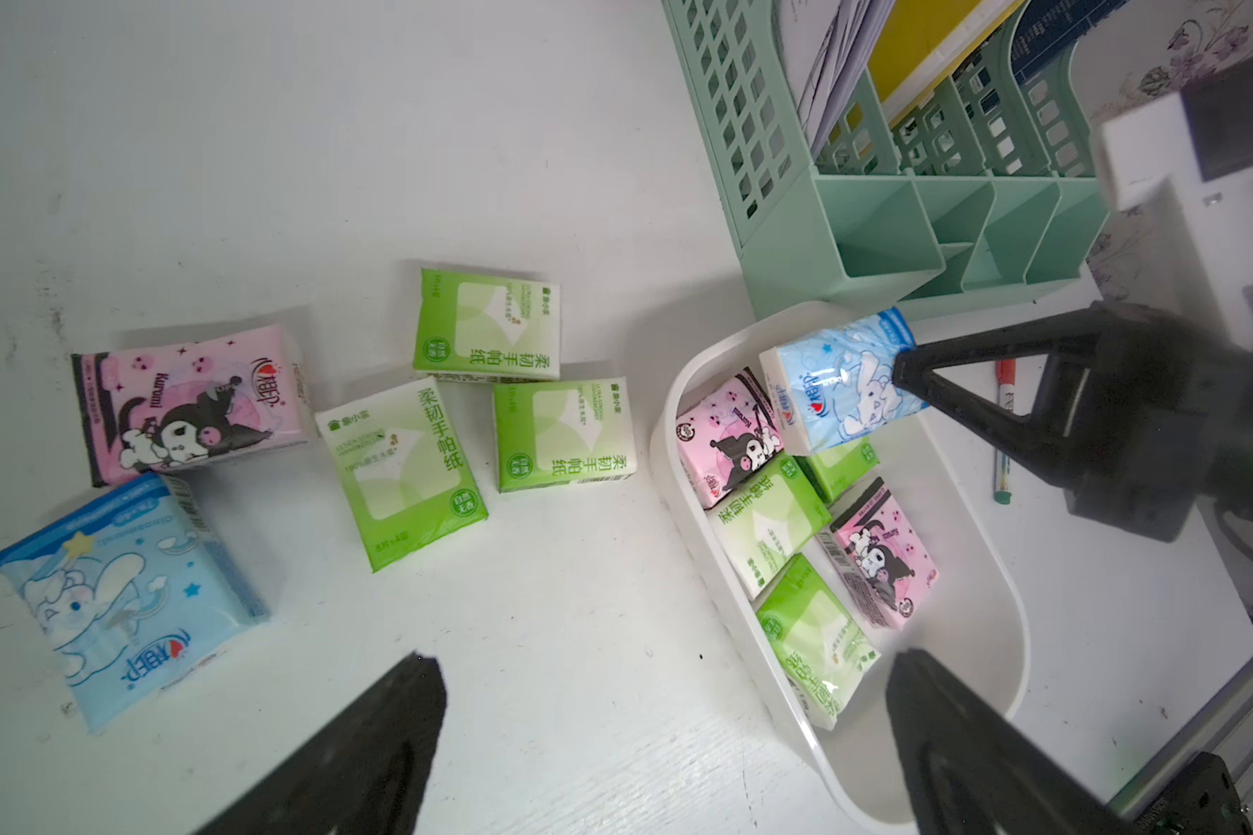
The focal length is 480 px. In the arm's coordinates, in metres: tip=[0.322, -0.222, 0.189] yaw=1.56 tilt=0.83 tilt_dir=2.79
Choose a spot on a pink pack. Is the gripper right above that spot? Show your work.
Pink pack: pixel (190, 404)
Spot straight below the gripper: (553, 605)
Gap right in the image ≈ -0.163 m
Gap up in the image ≈ 0.080 m
Image right, in the arm's axes = (cos(yaw), sin(yaw)) = (cos(1.56), sin(1.56)) = (0.011, 1.000)
Image up, in the arm's axes = (-sin(yaw), cos(yaw)) = (-1.000, 0.011)
Move = gap right * image right + gap up * image up = -0.163 * (0.011, 1.000) + 0.080 * (-1.000, 0.011) = (-0.082, -0.162) m
New position = tip + move = (0.322, -0.222) + (-0.082, -0.162) = (0.240, -0.384) m
Length of the move = sqrt((-0.082)^2 + (-0.162)^2) = 0.182 m
Lined up (within 0.02 m)? 0.182 >= 0.02, so no
